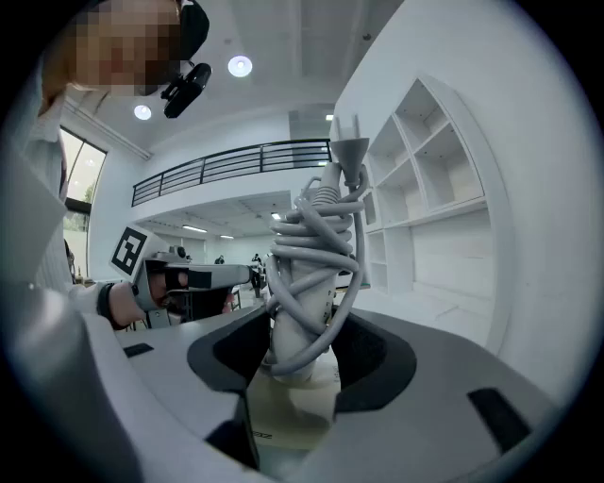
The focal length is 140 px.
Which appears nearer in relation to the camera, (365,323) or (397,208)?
(365,323)

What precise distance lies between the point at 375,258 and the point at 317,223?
4.087 ft

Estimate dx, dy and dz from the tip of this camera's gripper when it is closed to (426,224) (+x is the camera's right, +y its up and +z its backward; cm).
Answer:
(81.3, 16.6, -65.0)

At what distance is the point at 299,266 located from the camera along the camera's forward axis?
8.4cm

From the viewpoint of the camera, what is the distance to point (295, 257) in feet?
0.262

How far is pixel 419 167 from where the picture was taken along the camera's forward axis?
1.700 feet

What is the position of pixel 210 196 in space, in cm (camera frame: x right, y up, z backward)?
(-186.4, 90.7, -253.5)

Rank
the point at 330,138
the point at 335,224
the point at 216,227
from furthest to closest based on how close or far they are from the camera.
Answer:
the point at 216,227, the point at 330,138, the point at 335,224

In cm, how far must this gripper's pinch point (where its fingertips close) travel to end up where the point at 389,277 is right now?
100.2

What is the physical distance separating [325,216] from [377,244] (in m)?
1.243

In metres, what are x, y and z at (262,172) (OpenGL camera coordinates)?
(-0.783, 1.359, -2.583)

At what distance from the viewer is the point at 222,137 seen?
2785 millimetres

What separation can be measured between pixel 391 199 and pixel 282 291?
3.665 ft

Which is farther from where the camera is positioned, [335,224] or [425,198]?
[425,198]

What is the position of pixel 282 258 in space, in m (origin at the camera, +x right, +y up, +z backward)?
(-0.012, -0.011, -0.087)

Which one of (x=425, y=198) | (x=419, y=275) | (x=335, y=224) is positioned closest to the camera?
(x=335, y=224)

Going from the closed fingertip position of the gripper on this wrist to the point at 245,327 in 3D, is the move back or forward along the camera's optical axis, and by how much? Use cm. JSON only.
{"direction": "back", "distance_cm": 4.0}

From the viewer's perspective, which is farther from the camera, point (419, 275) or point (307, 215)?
point (419, 275)

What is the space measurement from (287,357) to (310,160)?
3.222 metres

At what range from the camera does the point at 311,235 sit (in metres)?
0.082

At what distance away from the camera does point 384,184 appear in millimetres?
887

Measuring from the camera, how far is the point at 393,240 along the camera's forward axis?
899 mm

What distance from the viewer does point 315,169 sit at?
2.584m

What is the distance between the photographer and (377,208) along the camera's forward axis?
0.933 metres

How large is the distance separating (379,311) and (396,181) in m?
0.852

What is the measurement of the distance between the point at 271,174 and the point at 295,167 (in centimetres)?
54.1

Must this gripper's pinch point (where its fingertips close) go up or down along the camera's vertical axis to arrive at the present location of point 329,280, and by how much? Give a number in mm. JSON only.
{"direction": "up", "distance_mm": 28}
